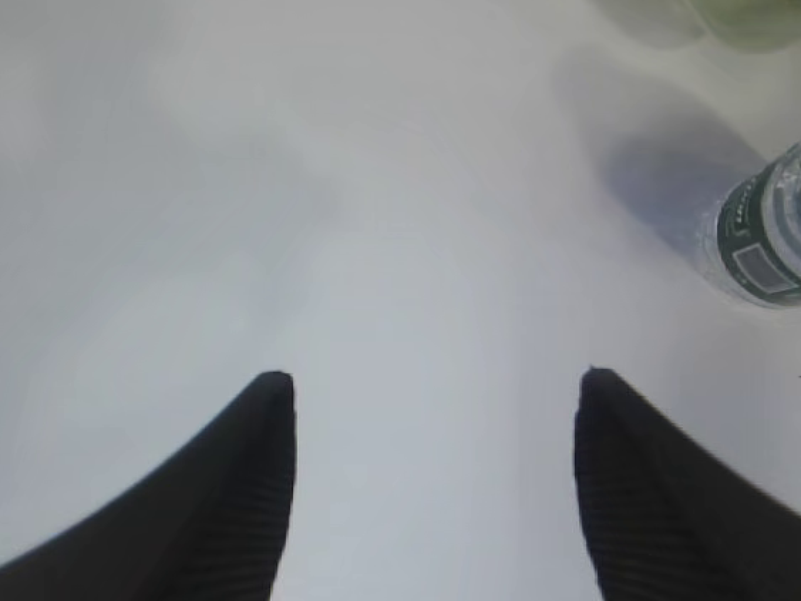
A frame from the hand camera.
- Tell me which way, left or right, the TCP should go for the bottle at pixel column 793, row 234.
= right
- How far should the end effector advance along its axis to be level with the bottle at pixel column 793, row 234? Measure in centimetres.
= 12.2
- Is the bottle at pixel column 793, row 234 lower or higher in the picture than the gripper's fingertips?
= higher
